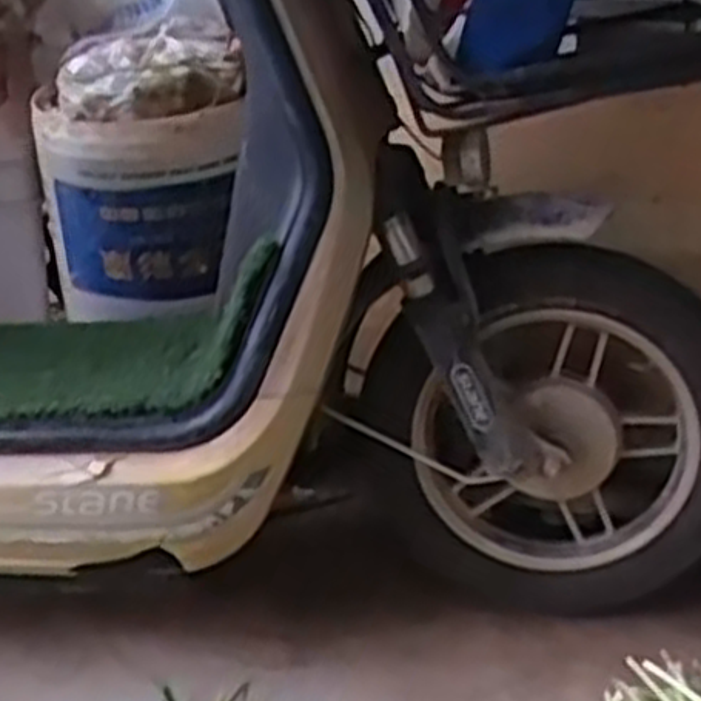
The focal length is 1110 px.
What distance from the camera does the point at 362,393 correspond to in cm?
123.6

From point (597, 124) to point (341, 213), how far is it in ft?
0.970

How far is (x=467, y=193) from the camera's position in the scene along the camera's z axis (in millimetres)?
962

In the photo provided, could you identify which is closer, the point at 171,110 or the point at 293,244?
the point at 293,244

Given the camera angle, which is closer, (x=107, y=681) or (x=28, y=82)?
(x=107, y=681)

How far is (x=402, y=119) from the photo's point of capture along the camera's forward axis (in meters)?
0.937

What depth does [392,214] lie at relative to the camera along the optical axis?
0.904 m

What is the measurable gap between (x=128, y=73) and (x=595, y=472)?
62.1 centimetres

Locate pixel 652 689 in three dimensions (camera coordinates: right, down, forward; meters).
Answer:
(0.259, 0.291, 0.944)

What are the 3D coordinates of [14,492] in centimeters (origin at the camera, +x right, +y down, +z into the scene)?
(-27.2, 11.5, 93.0)

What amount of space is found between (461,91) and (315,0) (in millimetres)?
134

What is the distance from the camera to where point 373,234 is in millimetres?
918

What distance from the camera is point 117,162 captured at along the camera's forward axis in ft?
3.794

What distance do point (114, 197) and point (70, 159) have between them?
2.31 inches

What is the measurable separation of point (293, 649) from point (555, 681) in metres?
0.250

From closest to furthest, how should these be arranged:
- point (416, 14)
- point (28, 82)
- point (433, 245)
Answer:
point (416, 14)
point (433, 245)
point (28, 82)

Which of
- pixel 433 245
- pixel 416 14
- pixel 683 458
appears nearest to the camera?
pixel 416 14

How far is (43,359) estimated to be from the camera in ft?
3.366

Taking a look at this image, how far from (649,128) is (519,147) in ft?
0.415

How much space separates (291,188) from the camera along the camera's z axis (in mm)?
859

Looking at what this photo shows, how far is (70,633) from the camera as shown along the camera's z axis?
1118 mm

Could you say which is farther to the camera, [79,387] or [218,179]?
[218,179]

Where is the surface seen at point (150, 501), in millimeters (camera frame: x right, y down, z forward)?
(-161, 122, 920)
